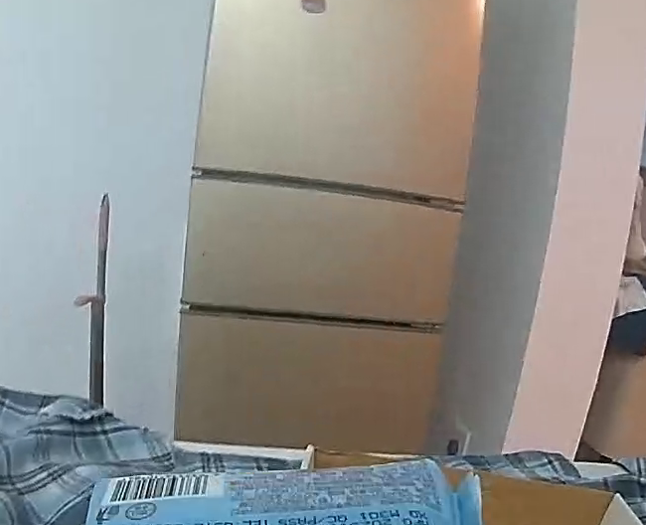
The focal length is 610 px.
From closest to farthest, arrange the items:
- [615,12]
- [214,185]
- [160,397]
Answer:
[214,185] → [615,12] → [160,397]

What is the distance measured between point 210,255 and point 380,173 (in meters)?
0.347

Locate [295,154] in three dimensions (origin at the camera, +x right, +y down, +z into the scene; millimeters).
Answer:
(-47, -197, 1102)

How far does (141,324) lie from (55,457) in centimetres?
125.5

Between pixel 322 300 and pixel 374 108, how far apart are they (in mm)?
375

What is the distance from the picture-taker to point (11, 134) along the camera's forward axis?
1438 mm

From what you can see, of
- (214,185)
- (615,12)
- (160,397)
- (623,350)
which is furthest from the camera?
(160,397)

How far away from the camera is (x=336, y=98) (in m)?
1.103

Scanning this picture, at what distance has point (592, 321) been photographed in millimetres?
1380

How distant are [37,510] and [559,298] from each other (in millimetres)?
1269

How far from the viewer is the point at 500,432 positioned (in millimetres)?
1410

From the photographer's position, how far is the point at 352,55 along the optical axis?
43.22 inches

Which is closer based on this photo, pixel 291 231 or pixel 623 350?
pixel 291 231

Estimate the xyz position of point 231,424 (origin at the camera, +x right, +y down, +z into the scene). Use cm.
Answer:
(-17.7, 30.9, 114.0)

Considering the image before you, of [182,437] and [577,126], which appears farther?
[577,126]

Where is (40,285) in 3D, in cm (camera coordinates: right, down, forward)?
(-74.6, 3.8, 150.4)

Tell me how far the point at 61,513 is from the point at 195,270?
81.1cm

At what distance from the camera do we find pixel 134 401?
159.9 cm

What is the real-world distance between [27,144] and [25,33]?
0.311 metres

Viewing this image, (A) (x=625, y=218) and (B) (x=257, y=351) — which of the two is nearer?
(B) (x=257, y=351)

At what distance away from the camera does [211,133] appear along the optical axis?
42.00 inches

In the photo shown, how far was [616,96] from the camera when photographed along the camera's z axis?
131.3 centimetres

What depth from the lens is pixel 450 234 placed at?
118.5 cm
